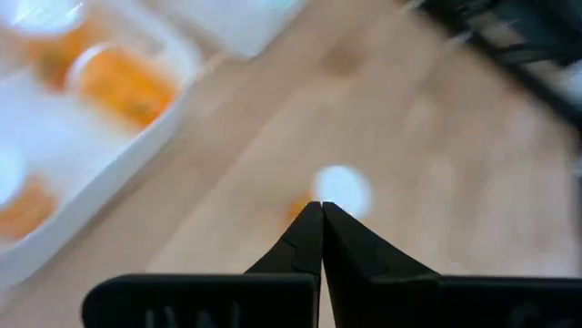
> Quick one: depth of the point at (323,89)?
14.5 in.
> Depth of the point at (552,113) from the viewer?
23.2 in.
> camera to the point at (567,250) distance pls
16.6 in.
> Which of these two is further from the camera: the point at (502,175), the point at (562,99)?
The point at (562,99).
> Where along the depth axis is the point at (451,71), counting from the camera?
20.2 in.
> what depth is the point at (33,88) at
9.1 in.
